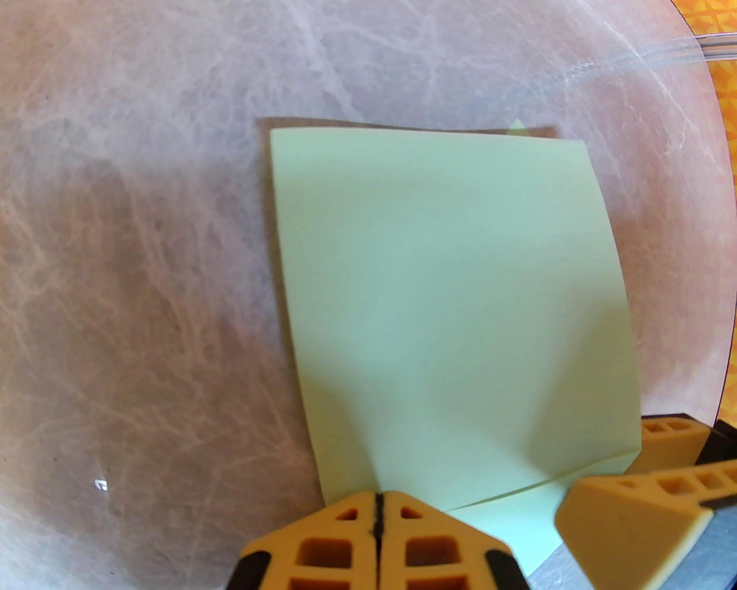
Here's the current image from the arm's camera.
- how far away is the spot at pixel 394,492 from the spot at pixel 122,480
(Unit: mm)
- approximately 64 millimeters
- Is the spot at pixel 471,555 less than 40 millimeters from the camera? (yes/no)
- no
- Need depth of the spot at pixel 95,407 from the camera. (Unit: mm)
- approximately 61 millimeters
